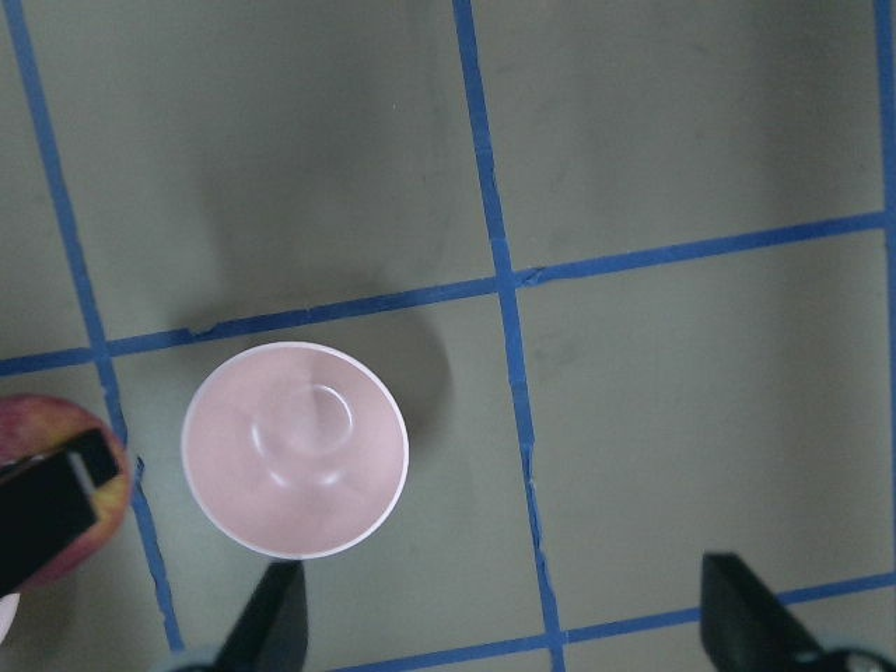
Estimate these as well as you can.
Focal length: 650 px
**Question:** what's the side-to-side gap from the fingers to the apple
(in cm) No need to be exact.
**Answer:** 17 to the left

**Question:** Along the gripper's pointing direction, would the apple lie beyond a 30cm advance? Yes or no?
**Answer:** No

**Question:** The gripper must shift which way to line up with the bowl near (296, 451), left or right?
**Answer:** left

**Question:** Along the tool's pointing axis, how far past the tip is the bowl, in cm? No need to be exact. Leave out the unit.
**Answer:** 24

